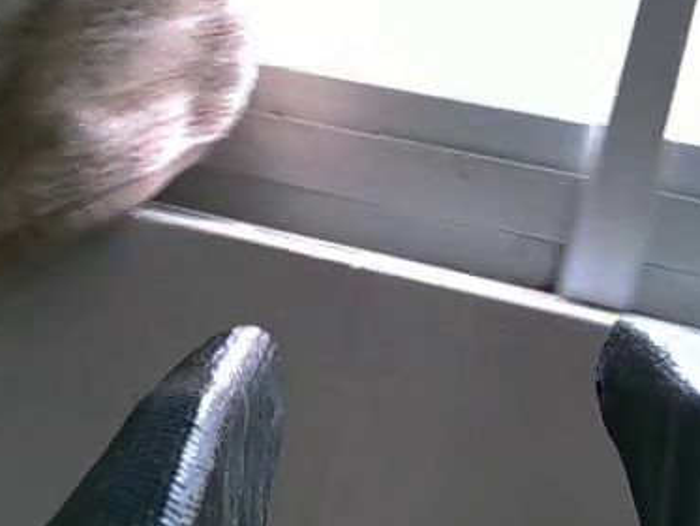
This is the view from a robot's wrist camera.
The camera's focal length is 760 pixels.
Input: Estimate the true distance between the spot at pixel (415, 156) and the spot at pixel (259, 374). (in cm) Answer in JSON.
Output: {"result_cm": 18.4}
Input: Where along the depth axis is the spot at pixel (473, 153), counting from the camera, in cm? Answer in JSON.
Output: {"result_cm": 26.0}
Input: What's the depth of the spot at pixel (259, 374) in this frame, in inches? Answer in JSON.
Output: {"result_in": 3.6}
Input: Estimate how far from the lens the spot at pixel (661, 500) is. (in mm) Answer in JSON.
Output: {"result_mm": 79}
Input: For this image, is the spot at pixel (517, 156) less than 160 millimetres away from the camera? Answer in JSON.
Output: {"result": false}
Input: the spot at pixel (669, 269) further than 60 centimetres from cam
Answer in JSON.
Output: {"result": false}
